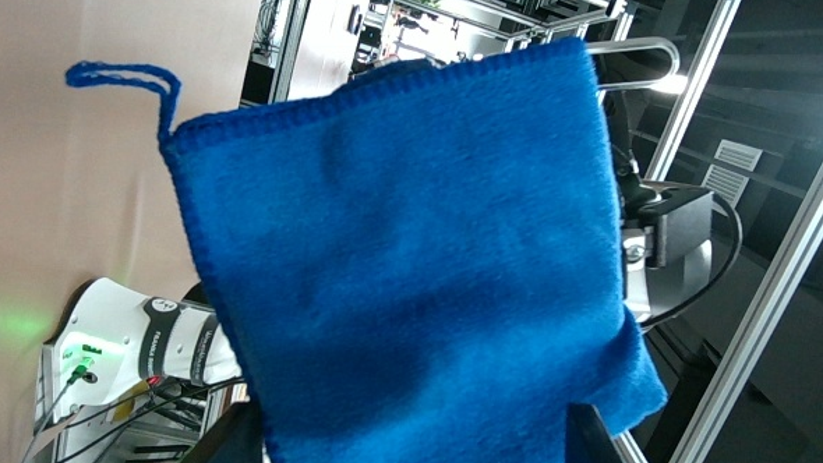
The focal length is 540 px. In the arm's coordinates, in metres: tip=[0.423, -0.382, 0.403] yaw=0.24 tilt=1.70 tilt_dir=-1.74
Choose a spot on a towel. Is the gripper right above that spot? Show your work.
Towel: pixel (405, 234)
Spot straight below the gripper: (385, 432)
Offset right in the image ≈ 0.049 m
Offset up in the image ≈ -0.034 m, ignoring height (the point only appears above the landing spot because of the viewpoint)
Image right, in the arm's axes = (cos(yaw), sin(yaw)) = (cos(0.24), sin(0.24)) = (0.971, 0.238)
Image up, in the arm's axes = (-sin(yaw), cos(yaw)) = (-0.238, 0.971)
Move = offset right × image right + offset up × image up = 0.049 × (0.971, 0.238) + (-0.034) × (-0.238, 0.971) = (0.056, -0.021) m
New position = tip + move = (0.423, -0.382) + (0.056, -0.021) = (0.479, -0.403) m
Distance to move = √(0.056² + (-0.021)²) = 0.060 m
Lined up (within 0.02 m)? 0.060 ≥ 0.02, so no
